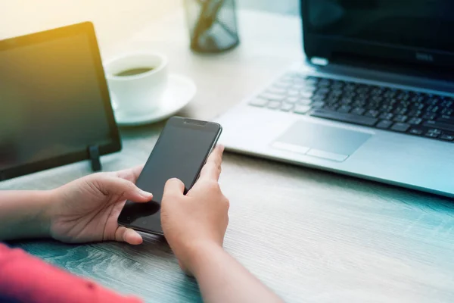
**Question:** Which has the larger depth value, the white saucer at [168, 105] or the smartphone at [168, 165]?
A. the white saucer B. the smartphone
**Answer:** A

**Question:** 0.04 metres wide hole, the white coffee cup at [137, 82] pass or not
A. No B. Yes
**Answer:** A

**Question:** How wide must the gripper open to fit around the smartphone at [168, 165]?
A. 0.03 metres B. 0.02 metres C. 0.07 metres D. 0.04 metres
**Answer:** C

**Question:** What's the camera depth reading for the white coffee cup at [137, 82]?
A. 1.27 metres B. 0.23 metres C. 0.72 metres D. 0.41 metres
**Answer:** A

**Question:** Can you estimate how long the smartphone at [168, 165] is?
A. 0.25 metres B. 0.16 metres
**Answer:** B

